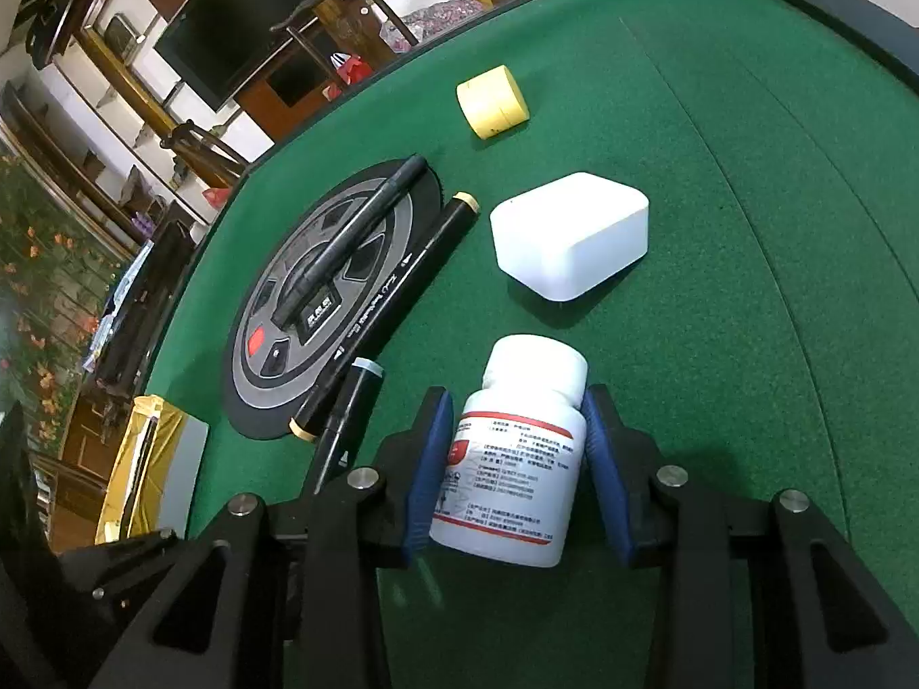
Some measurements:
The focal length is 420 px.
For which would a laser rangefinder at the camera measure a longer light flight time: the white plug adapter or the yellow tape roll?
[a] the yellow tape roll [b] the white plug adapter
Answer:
[a] the yellow tape roll
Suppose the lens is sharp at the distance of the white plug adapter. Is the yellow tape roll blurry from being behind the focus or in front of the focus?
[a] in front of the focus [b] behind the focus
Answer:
[b] behind the focus
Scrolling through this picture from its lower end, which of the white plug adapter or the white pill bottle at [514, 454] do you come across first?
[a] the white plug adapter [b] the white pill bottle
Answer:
[b] the white pill bottle
